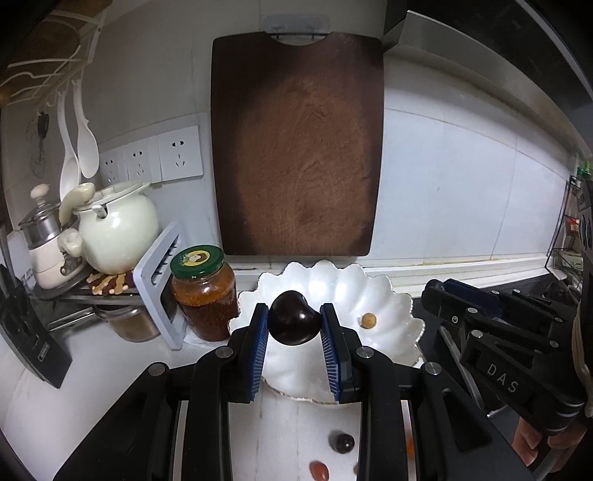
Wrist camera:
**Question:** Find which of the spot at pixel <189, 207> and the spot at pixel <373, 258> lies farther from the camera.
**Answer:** The spot at pixel <373, 258>

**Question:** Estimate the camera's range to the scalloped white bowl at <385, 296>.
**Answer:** 14.8 inches

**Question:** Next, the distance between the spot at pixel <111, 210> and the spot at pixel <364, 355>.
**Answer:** 13.6 inches

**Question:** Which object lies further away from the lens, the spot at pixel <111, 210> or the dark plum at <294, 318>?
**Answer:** The spot at pixel <111, 210>

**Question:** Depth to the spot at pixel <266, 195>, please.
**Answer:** 13.9 inches

